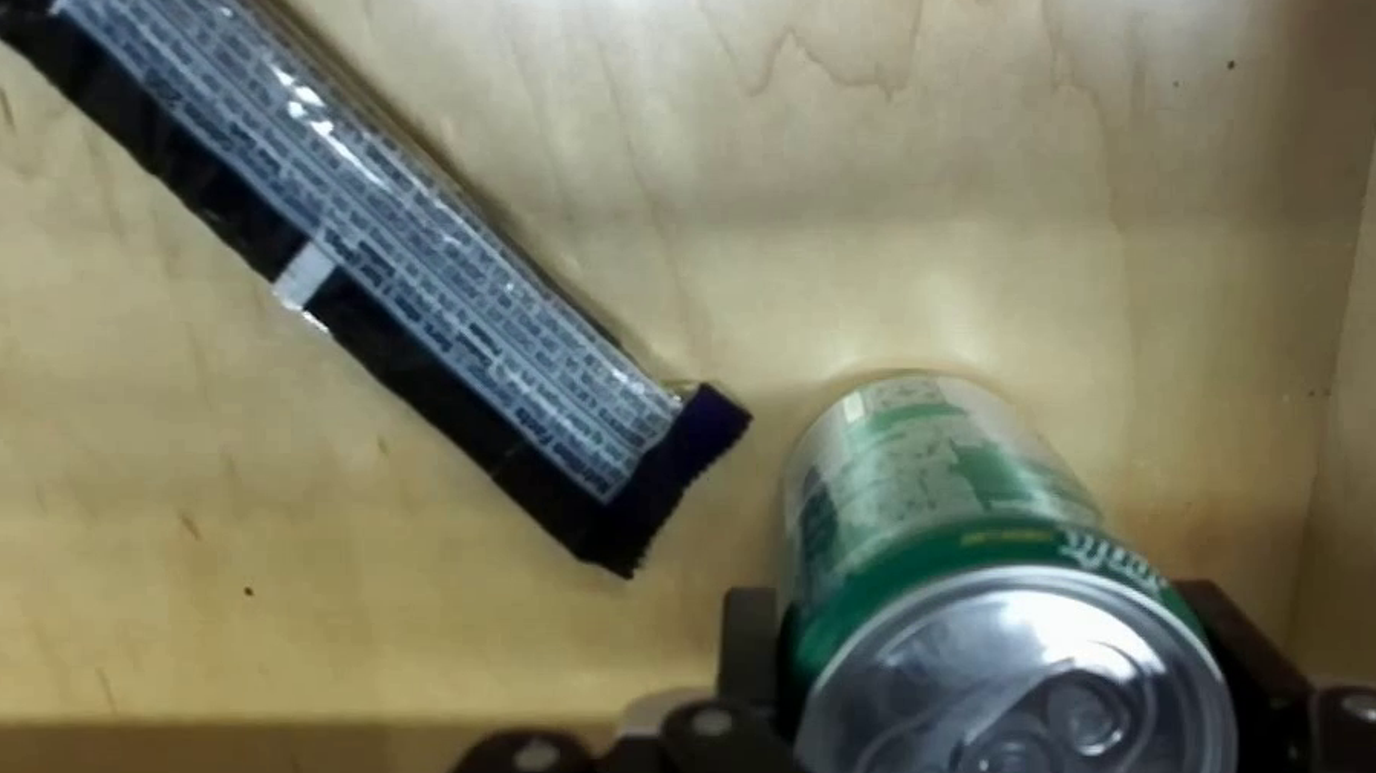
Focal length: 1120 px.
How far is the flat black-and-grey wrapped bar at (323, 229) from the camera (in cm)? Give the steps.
Actual span ≈ 3.6 cm
Opposite edges: (273, 287), (404, 137)
Span in the image = sqrt((404 - 273)^2 + (287 - 137)^2) = 199 px
Distance = focal length * actual span / span in the image = 1120 * 3.6 / 199 = 20.3 cm
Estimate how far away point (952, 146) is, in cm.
20.8
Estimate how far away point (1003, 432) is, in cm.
18.1
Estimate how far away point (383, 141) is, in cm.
18.8
